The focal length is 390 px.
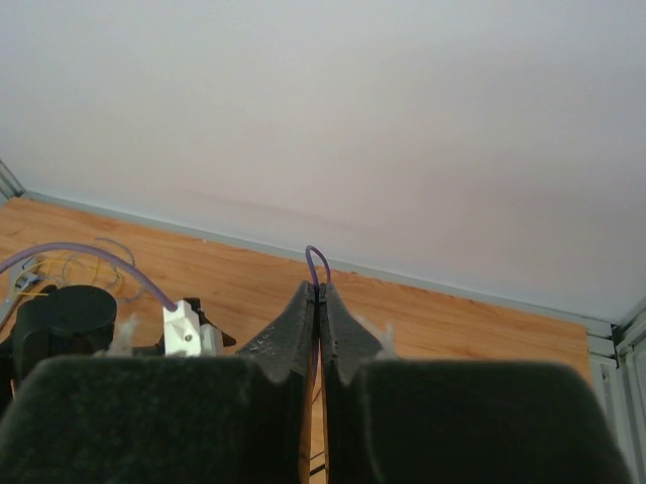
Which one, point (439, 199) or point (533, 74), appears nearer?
point (533, 74)

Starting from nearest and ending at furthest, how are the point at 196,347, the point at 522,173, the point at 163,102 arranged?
the point at 196,347, the point at 522,173, the point at 163,102

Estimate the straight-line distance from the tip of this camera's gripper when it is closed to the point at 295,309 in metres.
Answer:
0.037

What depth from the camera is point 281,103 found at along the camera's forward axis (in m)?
0.479

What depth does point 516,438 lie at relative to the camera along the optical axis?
30 millimetres

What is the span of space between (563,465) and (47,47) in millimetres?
704

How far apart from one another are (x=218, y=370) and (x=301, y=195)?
558 millimetres

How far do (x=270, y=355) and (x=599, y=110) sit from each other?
425 millimetres

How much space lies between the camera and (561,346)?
0.538m

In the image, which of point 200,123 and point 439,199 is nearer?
point 439,199

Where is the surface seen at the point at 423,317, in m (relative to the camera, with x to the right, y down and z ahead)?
(0.154, 0.115, 0.583)

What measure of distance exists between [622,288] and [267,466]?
62.9 centimetres

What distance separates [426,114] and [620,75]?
0.563 feet

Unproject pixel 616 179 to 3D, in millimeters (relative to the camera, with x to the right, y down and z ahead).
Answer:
(315, -63, 413)

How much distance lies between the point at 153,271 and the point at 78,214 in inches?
10.01

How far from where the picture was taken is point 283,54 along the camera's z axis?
1.415 feet

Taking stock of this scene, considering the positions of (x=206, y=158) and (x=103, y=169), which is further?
(x=103, y=169)

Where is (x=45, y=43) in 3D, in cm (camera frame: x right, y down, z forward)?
(-37.7, -26.9, 53.4)

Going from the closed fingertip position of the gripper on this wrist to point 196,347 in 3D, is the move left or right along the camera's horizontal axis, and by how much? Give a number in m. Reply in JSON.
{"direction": "left", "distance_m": 0.102}

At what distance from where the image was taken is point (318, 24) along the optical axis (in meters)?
0.395

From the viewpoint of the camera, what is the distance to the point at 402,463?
0.029 metres

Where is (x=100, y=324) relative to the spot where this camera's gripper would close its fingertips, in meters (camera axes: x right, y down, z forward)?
(-0.177, 0.051, 0.175)

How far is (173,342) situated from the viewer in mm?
347

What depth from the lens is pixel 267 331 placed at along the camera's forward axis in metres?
0.096

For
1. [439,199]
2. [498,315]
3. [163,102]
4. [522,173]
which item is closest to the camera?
[522,173]

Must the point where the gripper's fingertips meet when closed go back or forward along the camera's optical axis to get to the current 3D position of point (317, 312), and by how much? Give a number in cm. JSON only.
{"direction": "back", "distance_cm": 3.6}

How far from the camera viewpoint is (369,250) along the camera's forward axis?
0.627 metres
